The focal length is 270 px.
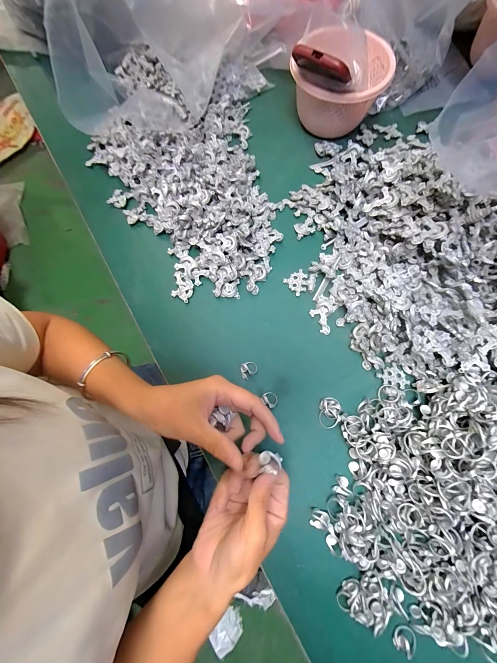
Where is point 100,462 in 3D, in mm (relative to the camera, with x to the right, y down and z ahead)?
(-129, 115, 234)

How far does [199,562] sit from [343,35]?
700 millimetres

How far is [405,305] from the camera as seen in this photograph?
333mm

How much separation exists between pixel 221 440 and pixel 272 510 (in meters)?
0.087

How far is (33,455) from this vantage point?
0.656 feet

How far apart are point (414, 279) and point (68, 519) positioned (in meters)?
0.436

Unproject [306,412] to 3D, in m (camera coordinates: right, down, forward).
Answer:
(0.073, 0.102, 0.340)

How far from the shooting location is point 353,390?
0.347m

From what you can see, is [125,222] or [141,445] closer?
[141,445]

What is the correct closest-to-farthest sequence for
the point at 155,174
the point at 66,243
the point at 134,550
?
the point at 134,550
the point at 155,174
the point at 66,243

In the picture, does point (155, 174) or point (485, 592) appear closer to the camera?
point (485, 592)

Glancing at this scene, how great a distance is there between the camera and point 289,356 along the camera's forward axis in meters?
0.368

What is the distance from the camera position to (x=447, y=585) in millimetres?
270

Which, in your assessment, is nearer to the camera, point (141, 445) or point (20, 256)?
point (141, 445)

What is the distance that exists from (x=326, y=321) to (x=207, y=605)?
1.037ft

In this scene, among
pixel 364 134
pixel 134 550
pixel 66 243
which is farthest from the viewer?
pixel 66 243

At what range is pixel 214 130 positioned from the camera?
44.9 centimetres

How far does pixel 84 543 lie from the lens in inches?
7.96

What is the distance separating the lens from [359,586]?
0.917ft

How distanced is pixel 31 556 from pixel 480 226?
20.71 inches

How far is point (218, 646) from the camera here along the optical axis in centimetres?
64.8

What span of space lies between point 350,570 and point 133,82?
785 millimetres

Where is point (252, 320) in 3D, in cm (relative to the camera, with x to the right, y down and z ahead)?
(0.5, -1.6, 38.3)
